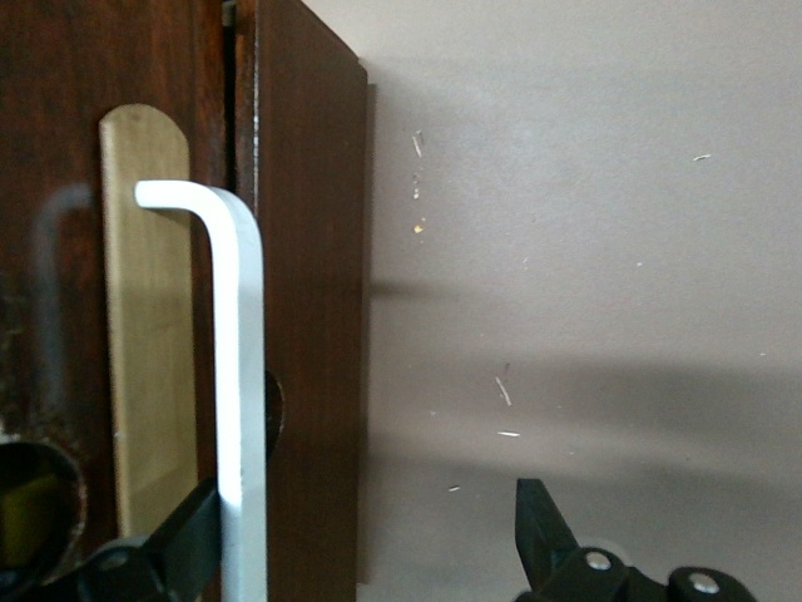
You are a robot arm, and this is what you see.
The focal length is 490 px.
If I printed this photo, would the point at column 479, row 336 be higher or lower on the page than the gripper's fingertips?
higher
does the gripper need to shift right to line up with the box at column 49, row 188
no
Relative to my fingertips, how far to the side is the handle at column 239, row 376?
left 1.3 in
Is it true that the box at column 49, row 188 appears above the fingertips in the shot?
yes
